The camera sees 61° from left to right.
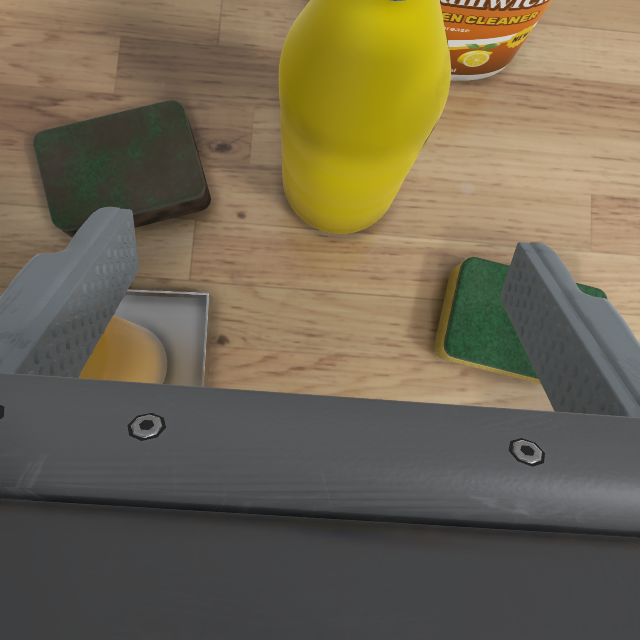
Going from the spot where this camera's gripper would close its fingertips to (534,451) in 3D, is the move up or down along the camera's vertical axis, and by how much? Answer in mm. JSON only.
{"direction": "down", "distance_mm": 37}

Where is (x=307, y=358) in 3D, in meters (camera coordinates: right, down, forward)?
(-0.008, 0.025, 0.360)

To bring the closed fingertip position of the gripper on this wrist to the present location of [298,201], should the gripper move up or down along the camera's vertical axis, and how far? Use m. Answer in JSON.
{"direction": "up", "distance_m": 0.054}

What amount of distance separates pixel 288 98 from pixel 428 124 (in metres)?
0.062

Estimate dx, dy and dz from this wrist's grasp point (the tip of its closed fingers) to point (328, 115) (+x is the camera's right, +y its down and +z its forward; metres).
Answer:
(0.002, -0.066, 0.064)

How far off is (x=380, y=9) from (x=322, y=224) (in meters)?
0.177

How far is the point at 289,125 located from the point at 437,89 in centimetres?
6.9

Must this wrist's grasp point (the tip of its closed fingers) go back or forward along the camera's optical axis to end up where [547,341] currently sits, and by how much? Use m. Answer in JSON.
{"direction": "back", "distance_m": 0.027}

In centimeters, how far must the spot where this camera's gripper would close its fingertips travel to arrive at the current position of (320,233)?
21.1

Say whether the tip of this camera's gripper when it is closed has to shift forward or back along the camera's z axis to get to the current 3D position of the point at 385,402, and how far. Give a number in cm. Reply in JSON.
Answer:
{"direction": "back", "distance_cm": 8.4}

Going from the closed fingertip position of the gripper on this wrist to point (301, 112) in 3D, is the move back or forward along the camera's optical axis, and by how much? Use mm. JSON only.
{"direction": "forward", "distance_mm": 72}

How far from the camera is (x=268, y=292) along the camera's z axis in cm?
36.4

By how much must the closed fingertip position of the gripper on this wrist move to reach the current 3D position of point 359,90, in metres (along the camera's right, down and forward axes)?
(0.014, -0.070, 0.049)

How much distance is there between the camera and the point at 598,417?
80 mm

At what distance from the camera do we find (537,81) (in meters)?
0.392

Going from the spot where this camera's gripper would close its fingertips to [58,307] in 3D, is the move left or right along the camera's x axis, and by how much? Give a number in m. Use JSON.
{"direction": "left", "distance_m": 0.056}

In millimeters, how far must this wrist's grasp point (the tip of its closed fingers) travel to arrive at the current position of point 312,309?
202

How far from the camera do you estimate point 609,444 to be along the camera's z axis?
0.076 m

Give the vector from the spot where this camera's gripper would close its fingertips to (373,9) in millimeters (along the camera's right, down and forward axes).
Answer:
(17, -85, 21)

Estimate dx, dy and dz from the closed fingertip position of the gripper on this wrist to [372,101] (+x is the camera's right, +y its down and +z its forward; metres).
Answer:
(0.019, -0.067, 0.052)
